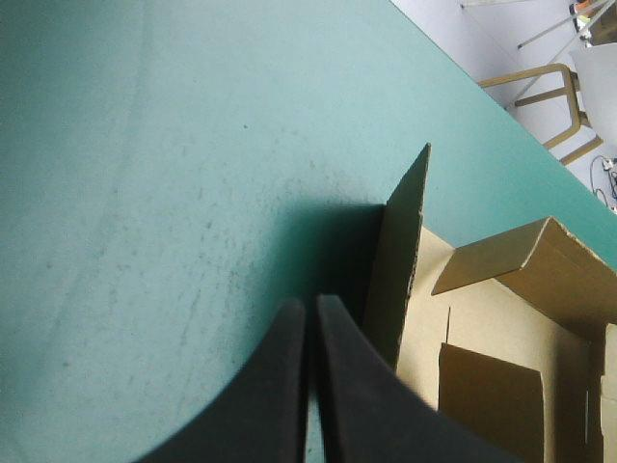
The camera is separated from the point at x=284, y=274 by 34.6 centimetres.
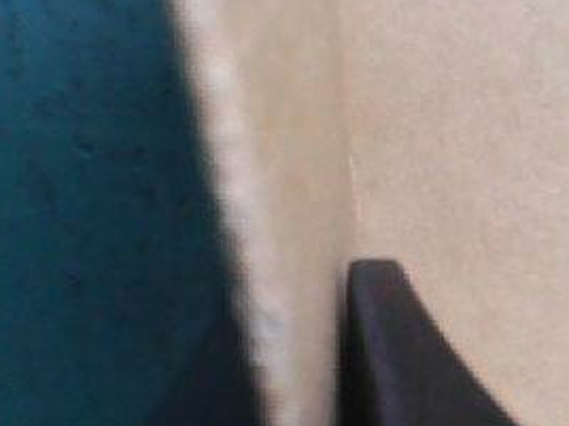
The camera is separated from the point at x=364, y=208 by 21.2 centimetres.
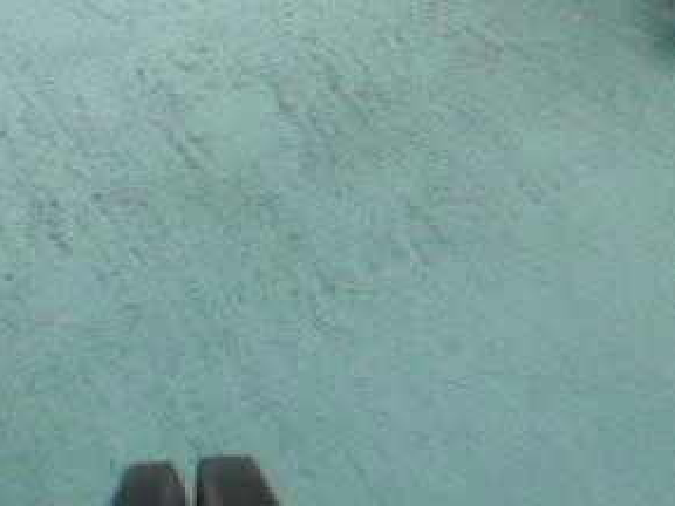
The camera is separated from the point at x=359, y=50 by 52.6 centimetres.
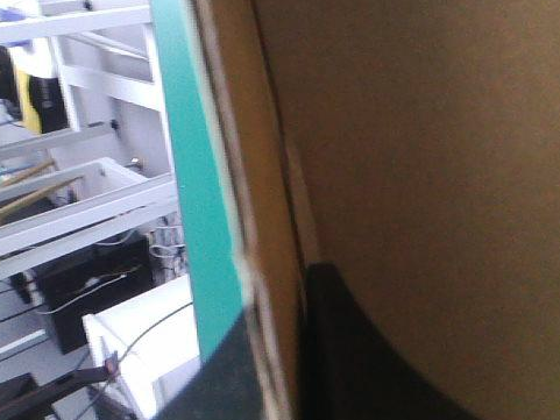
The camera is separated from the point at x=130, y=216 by 220.5 centimetres.
